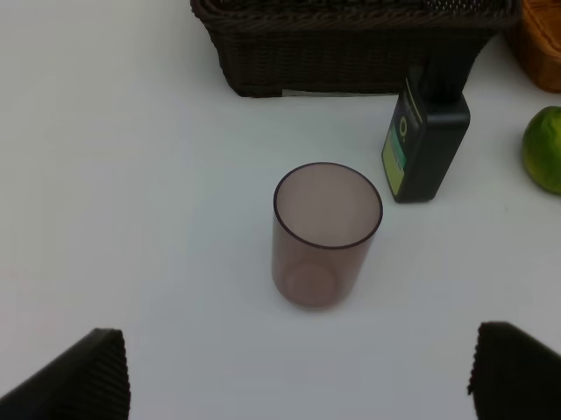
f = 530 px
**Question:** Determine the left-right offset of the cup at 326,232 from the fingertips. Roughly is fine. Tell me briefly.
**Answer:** Best guess: 3 cm to the right.

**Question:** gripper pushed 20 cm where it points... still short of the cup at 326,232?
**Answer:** Yes

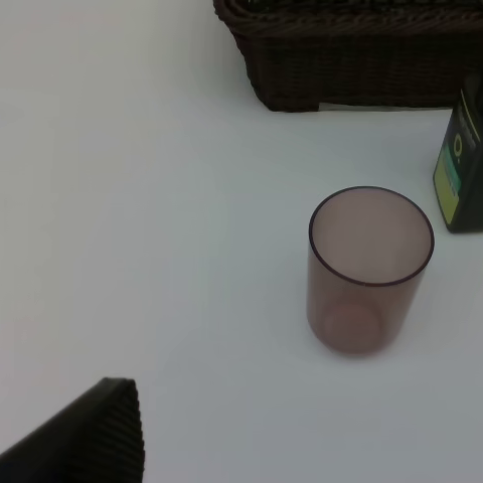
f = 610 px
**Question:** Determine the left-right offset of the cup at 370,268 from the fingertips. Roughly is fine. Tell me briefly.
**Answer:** Best guess: 3 cm to the right.

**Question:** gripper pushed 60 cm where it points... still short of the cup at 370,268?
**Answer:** No

